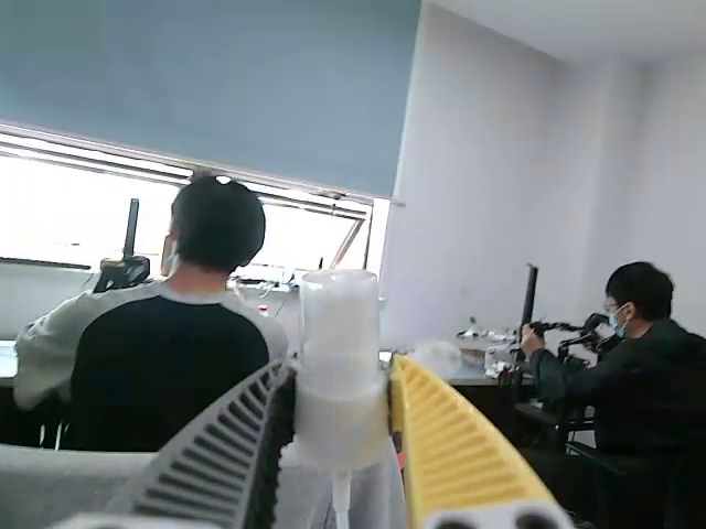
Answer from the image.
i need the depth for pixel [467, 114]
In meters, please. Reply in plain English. Pixel [467, 114] lies at roughly 3.095m from the camera.
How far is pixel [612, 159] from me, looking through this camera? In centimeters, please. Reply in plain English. In camera coordinates, pixel [612, 159] has a depth of 307.4cm.
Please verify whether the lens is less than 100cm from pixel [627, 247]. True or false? false
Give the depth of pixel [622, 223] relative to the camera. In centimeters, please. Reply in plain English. Pixel [622, 223] sits 302.9cm from the camera.
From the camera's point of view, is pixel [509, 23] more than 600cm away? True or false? false
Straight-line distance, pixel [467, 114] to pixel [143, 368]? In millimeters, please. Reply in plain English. From pixel [467, 114] to pixel [143, 368] it is 2704mm.
